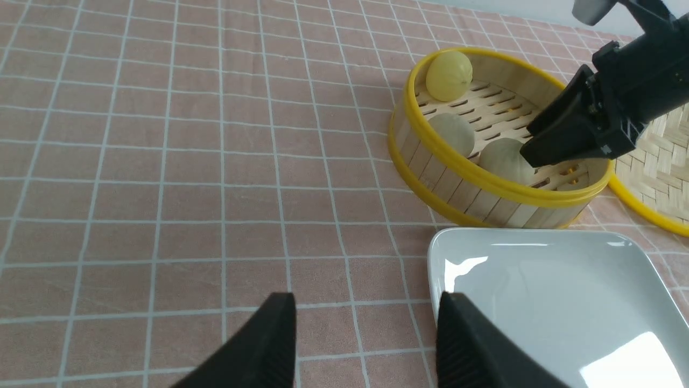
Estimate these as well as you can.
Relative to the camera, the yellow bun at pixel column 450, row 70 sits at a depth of 51.7 centimeters.
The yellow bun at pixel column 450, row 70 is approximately 5.0 centimeters in width.
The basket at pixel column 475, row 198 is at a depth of 44.5 centimeters.
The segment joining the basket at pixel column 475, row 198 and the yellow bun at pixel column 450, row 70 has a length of 15.4 centimeters.
